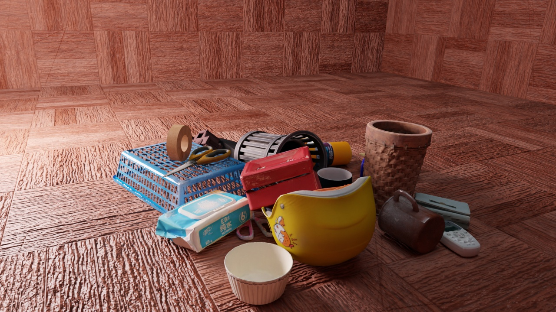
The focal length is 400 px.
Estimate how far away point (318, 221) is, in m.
0.694
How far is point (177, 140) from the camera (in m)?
1.006
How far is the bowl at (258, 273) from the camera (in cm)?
68.0
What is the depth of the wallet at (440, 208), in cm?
94.9
